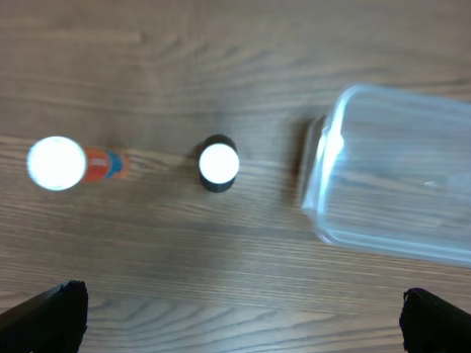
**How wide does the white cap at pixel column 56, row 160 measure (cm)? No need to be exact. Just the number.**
4

